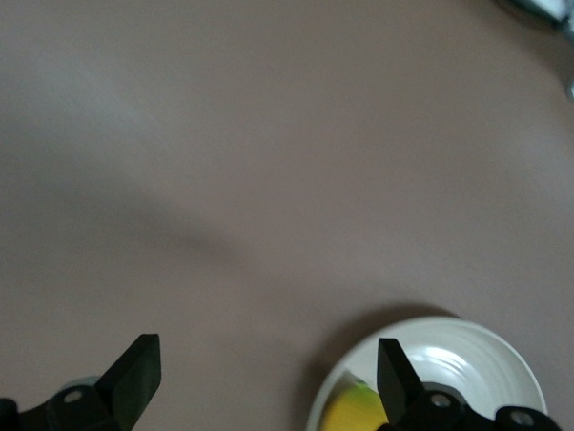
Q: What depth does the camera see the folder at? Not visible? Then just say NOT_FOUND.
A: NOT_FOUND
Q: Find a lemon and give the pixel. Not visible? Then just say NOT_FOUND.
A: column 352, row 417
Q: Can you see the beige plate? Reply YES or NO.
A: YES
